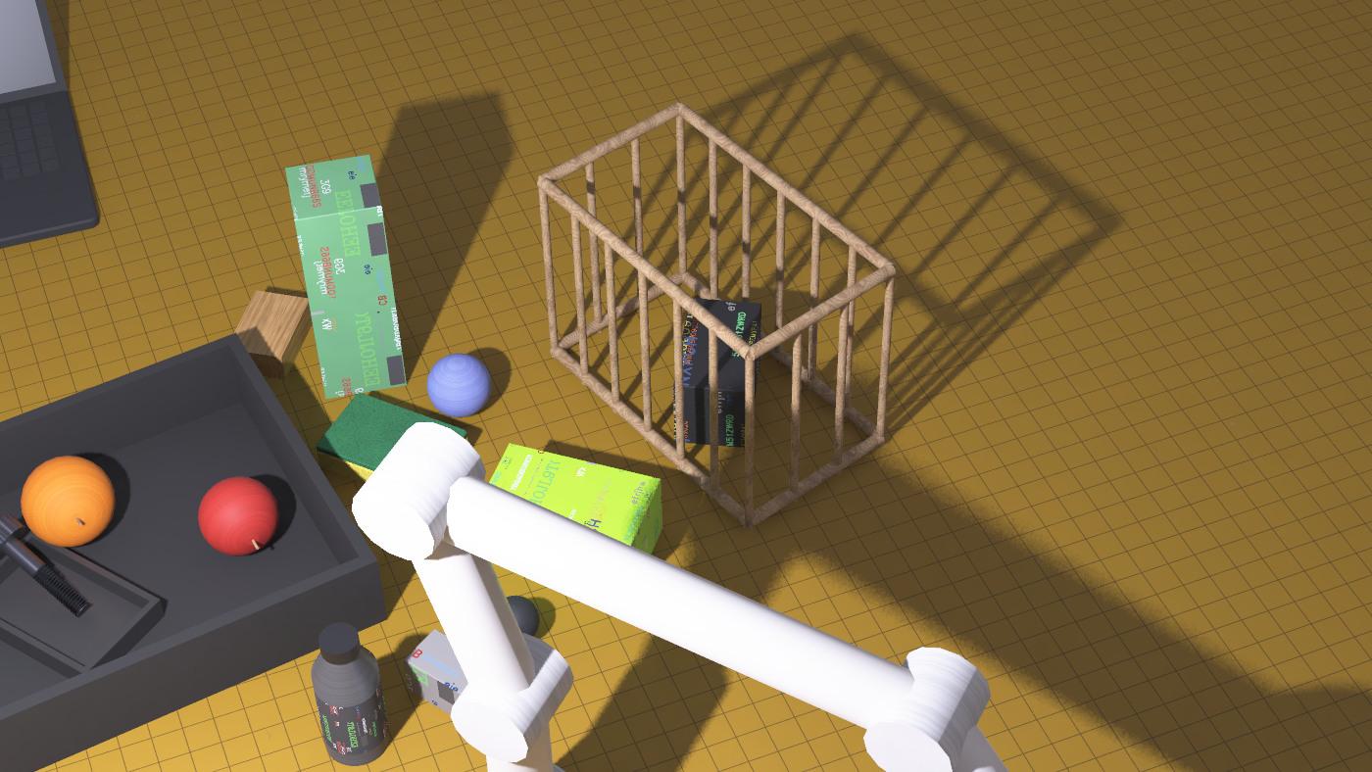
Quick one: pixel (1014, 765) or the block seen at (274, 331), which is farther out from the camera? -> block seen at (274, 331)
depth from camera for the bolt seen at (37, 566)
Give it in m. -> 1.97
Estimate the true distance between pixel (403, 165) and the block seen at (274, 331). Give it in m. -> 0.28
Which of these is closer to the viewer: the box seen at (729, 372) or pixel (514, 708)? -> pixel (514, 708)
